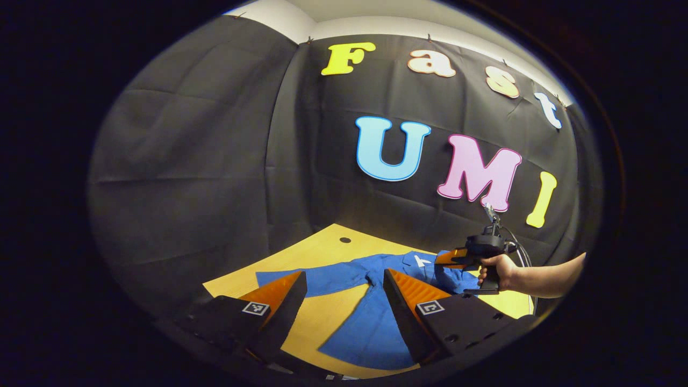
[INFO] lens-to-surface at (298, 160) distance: 858 millimetres.
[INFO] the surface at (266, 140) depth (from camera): 734 millimetres.
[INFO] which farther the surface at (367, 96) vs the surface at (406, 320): The surface at (367, 96).
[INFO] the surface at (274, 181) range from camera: 823 millimetres.
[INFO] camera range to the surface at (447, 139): 552 millimetres.
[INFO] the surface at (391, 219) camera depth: 772 millimetres.
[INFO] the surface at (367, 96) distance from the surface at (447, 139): 402 millimetres.
